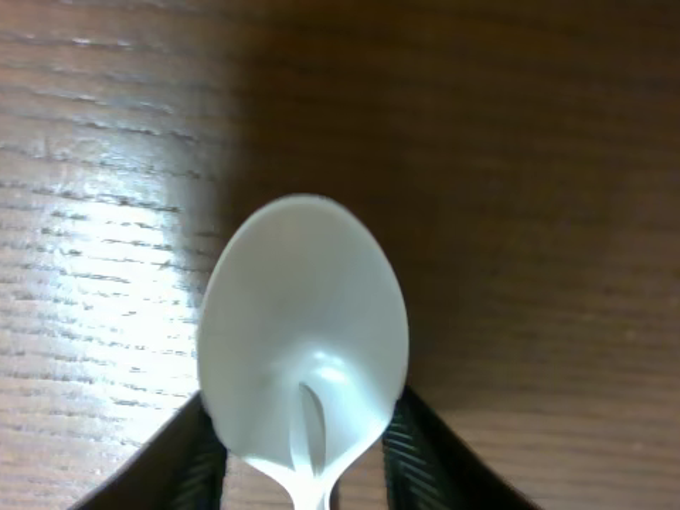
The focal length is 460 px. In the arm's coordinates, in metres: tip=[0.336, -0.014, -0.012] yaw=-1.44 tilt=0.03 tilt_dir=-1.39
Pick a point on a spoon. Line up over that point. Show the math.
Spoon: at (302, 333)
Where the gripper would land: (293, 421)
Gap right in the image ≈ 0.001 m
Gap up in the image ≈ 0.026 m
Image right, in the arm's axes = (cos(yaw), sin(yaw)) = (cos(-1.44), sin(-1.44)) = (0.130, -0.991)
Image up, in the arm's axes = (-sin(yaw), cos(yaw)) = (0.991, 0.130)
Move = gap right × image right + gap up × image up = 0.001 × (0.130, -0.991) + 0.026 × (0.991, 0.130) = (0.026, 0.002) m
New position = tip + move = (0.336, -0.014) + (0.026, 0.002) = (0.362, -0.012) m
Length of the move = √(0.026² + 0.002²) = 0.026 m
Already lined up (within 0.02 m)? 0.026 ≥ 0.02, so no
